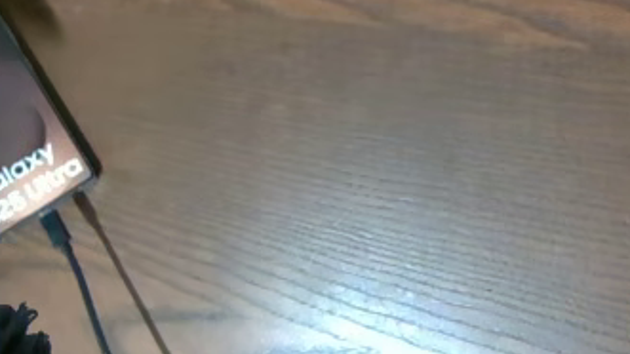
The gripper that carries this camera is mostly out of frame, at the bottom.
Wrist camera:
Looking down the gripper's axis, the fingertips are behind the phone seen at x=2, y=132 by 0.283 meters.
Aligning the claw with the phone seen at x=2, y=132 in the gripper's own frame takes 0.204 meters left and 0.107 meters down.
